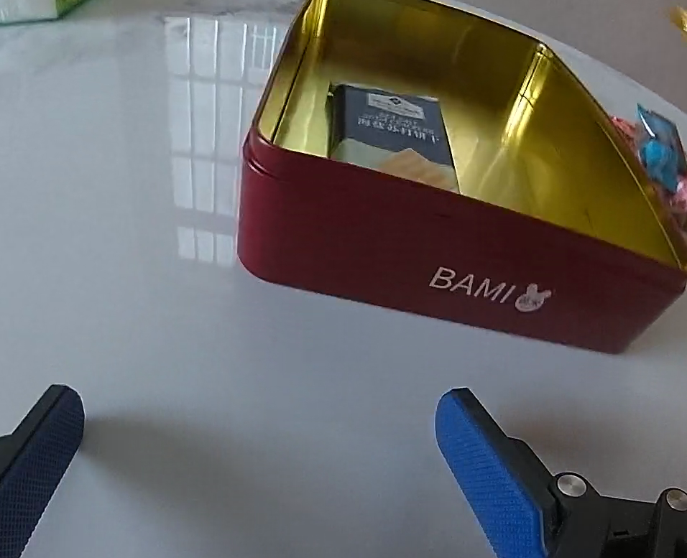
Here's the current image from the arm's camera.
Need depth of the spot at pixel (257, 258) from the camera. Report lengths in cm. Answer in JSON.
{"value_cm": 14.2}
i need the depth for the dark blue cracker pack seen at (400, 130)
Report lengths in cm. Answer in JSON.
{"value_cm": 19.3}
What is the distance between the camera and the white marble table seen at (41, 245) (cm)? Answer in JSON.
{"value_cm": 13.4}
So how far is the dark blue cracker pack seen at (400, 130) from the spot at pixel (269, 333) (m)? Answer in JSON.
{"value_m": 0.113}
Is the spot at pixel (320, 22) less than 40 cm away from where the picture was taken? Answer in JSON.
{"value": true}
